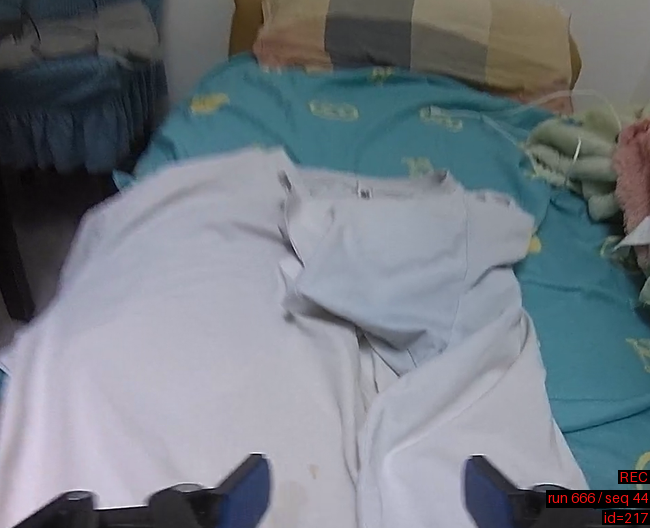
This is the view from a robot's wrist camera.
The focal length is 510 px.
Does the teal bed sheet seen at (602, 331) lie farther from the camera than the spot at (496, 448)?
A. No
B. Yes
B
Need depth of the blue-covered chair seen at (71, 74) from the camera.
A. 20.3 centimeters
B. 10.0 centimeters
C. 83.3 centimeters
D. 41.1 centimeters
C
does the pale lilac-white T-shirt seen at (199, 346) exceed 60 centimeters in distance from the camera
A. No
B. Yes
A
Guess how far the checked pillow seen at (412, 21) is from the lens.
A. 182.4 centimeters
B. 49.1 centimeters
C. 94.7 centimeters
C
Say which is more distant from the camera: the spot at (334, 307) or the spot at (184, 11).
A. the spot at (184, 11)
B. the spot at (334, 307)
A
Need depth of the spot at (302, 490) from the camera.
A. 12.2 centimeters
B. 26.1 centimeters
B
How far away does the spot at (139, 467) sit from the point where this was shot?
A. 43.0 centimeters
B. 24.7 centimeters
B
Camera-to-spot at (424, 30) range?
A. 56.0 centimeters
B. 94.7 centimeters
B
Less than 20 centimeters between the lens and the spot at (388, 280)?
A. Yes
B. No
B
